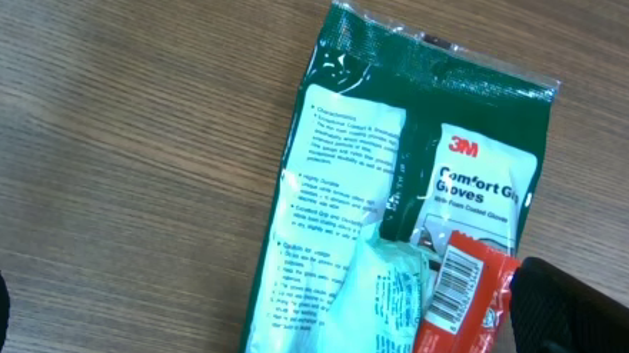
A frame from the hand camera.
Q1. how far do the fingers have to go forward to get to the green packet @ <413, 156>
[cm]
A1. Around 12.9 cm.

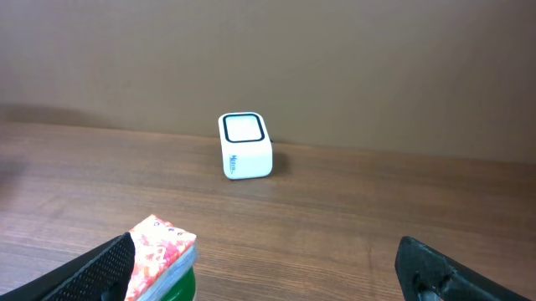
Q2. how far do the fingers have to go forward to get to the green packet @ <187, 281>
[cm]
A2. Around 6.7 cm.

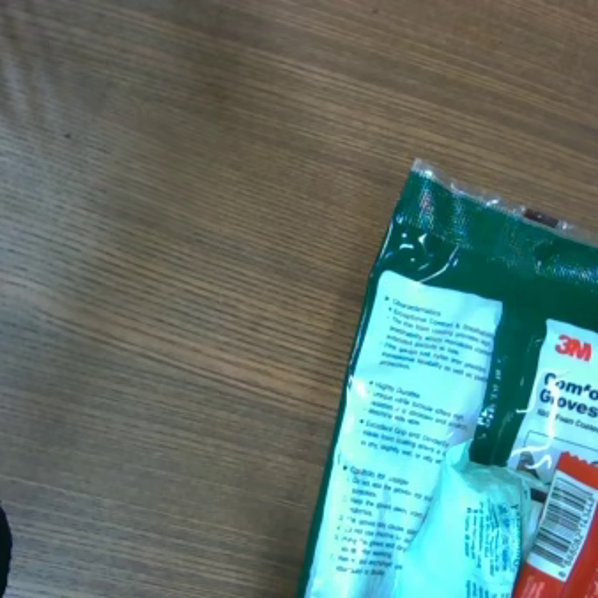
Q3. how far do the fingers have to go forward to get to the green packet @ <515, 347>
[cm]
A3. Around 13.1 cm.

